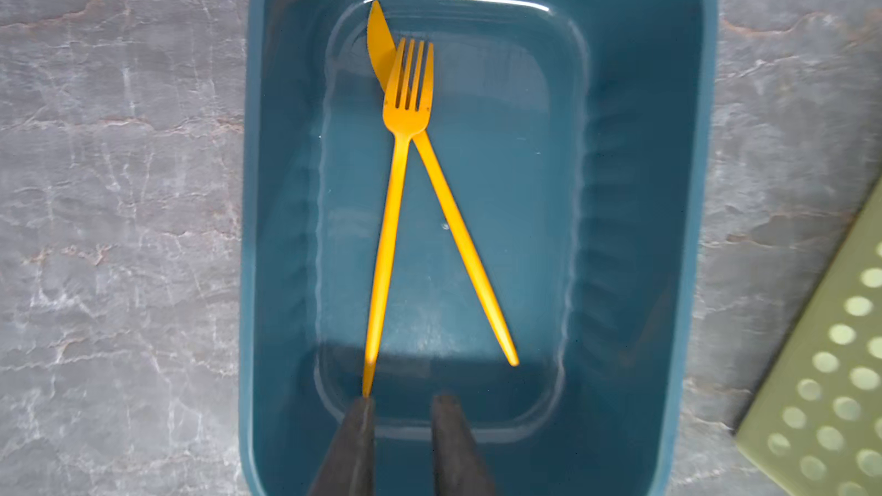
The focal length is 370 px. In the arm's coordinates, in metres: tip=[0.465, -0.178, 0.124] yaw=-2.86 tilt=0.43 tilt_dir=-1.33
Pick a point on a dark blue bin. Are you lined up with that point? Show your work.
Dark blue bin: at (256, 170)
Spot straight below the gripper: (388, 303)
Offset right in the image ≈ -0.047 m
Offset up in the image ≈ 0.063 m
Image right, in the arm's axes = (cos(yaw), sin(yaw)) = (cos(-2.86), sin(-2.86)) = (-0.961, -0.278)
Image up, in the arm's axes = (-sin(yaw), cos(yaw)) = (0.278, -0.961)
Move = offset right · image right + offset up · image up = -0.047 · (-0.961, -0.278) + 0.063 · (0.278, -0.961) = (0.063, -0.047) m
Goal = tip + move = (0.465, -0.178) + (0.063, -0.047) = (0.528, -0.225) m
Distance to move = √(0.063² + (-0.047)²) = 0.079 m
Lined up (within 0.02 m)? 0.079 ≥ 0.02, so no
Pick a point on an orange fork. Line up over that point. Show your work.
Orange fork: at (398, 203)
Spot straight below the gripper: (388, 303)
Offset right in the image ≈ 0.006 m
Offset up in the image ≈ 0.050 m
Image right, in the arm's axes = (cos(yaw), sin(yaw)) = (cos(-2.86), sin(-2.86)) = (-0.961, -0.278)
Image up, in the arm's axes = (-sin(yaw), cos(yaw)) = (0.278, -0.961)
Move = offset right · image right + offset up · image up = 0.006 · (-0.961, -0.278) + 0.050 · (0.278, -0.961) = (0.008, -0.050) m
Goal = tip + move = (0.465, -0.178) + (0.008, -0.050) = (0.473, -0.228) m
Distance to move = √(0.008² + (-0.050)²) = 0.051 m
Lined up before moving (within 0.02 m)? 0.051 ≥ 0.02, so no
